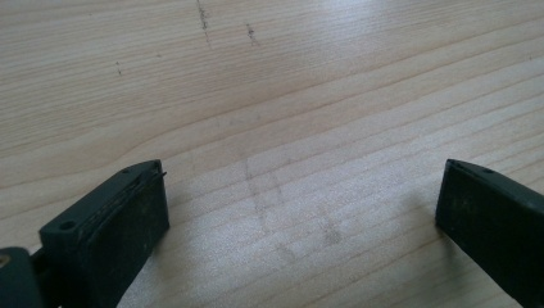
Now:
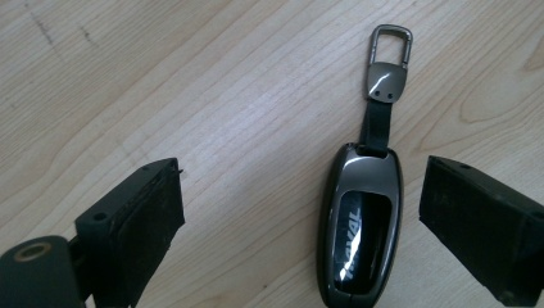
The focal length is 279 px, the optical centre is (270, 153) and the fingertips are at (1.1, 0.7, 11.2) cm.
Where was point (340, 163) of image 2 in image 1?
out of view
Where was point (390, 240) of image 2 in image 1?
out of view
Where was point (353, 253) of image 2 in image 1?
out of view
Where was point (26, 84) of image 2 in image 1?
[151, 55]
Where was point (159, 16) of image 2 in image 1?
[346, 38]
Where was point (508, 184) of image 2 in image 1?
out of view
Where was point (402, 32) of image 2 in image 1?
out of view
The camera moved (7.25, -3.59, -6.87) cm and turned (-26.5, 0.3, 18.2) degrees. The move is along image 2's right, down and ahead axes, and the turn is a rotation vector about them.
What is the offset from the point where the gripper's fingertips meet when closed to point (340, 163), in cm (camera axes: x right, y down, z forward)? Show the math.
Match in image 1: out of view, so can't triangulate
Depth ≈ 13.9 cm
Right of the camera = (x - centre x) × depth / focal length = (340 - 270) × 13.9 / 279 = 3.5 cm
Down from the camera = (y - centre y) × depth / focal length = (163 - 153) × 13.9 / 279 = 0.5 cm
From the fingertips = (right, down, depth) - fingertips = (3.5, 0.5, 13.9) - (1.1, 0.7, 11.2) = (2.4, -0.2, 2.7) cm
Between the fingers? no
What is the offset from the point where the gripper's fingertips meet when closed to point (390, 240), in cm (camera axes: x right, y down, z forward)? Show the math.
Match in image 1: out of view, so can't triangulate
Depth ≈ 13.6 cm
Right of the camera = (x - centre x) × depth / focal length = (390 - 270) × 13.6 / 279 = 5.8 cm
Down from the camera = (y - centre y) × depth / focal length = (240 - 153) × 13.6 / 279 = 4.2 cm
From the fingertips = (right, down, depth) - fingertips = (5.8, 4.2, 13.6) - (1.1, 0.7, 11.2) = (4.7, 3.5, 2.4) cm
Between the fingers? no
